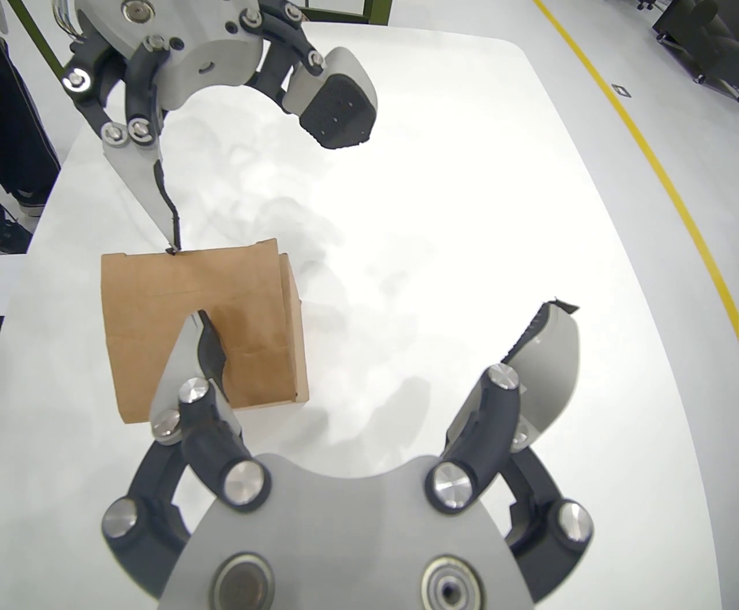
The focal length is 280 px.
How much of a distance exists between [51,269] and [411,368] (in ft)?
1.05

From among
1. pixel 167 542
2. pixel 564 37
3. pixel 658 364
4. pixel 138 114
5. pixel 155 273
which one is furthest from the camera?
pixel 564 37

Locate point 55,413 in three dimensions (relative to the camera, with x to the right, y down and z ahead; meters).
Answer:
(-0.220, 0.086, 0.191)

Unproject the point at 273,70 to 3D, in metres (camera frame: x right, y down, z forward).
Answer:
(-0.045, -0.120, 0.145)

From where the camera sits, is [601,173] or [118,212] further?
[601,173]

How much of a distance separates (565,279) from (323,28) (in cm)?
46.5

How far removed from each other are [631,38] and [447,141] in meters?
3.49

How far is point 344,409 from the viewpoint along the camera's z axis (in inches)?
8.26

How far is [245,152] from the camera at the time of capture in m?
0.29

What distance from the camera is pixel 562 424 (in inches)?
8.53

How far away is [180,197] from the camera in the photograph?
0.27 metres

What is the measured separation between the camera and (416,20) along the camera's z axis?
1649 millimetres

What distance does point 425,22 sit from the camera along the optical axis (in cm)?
165.0

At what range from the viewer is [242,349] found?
0.12m

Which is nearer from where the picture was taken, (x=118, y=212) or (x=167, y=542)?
(x=167, y=542)

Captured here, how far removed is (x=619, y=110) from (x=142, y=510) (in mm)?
2517

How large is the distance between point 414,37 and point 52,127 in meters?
1.54

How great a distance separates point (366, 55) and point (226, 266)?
1.327 ft

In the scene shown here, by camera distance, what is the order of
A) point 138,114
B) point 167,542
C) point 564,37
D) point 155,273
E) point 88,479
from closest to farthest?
point 167,542 → point 138,114 → point 155,273 → point 88,479 → point 564,37

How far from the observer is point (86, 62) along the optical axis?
9.9cm

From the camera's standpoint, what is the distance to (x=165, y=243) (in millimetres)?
247

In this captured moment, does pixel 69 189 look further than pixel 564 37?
No

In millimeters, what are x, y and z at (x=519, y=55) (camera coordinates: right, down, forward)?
(252, -370, 403)
